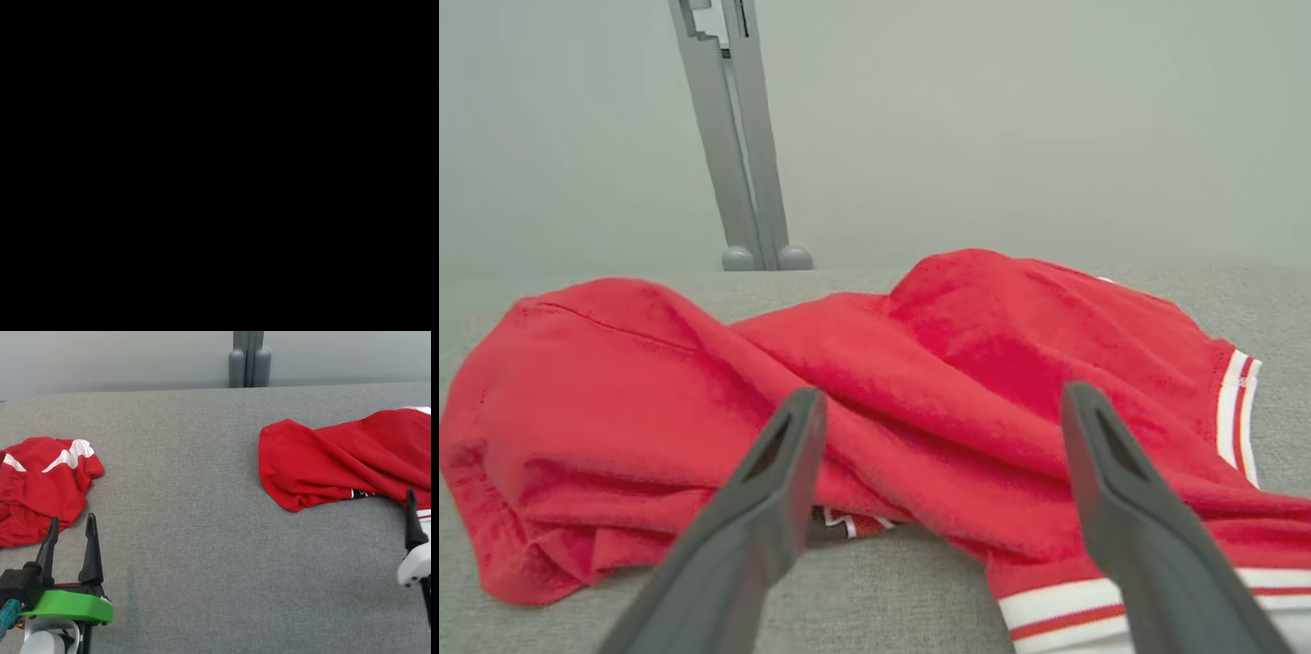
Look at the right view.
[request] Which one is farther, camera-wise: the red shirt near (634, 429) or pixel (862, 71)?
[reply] pixel (862, 71)
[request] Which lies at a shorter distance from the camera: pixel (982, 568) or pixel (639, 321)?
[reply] pixel (982, 568)
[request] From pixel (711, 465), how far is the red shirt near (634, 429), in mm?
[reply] 36 mm
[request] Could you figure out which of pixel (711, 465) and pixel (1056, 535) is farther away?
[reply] pixel (711, 465)
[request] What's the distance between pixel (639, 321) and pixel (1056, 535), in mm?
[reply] 204 mm
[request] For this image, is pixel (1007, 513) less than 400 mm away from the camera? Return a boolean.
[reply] true
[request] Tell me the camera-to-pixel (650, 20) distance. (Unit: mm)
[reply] 592 mm
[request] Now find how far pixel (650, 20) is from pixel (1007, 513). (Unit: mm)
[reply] 594 mm
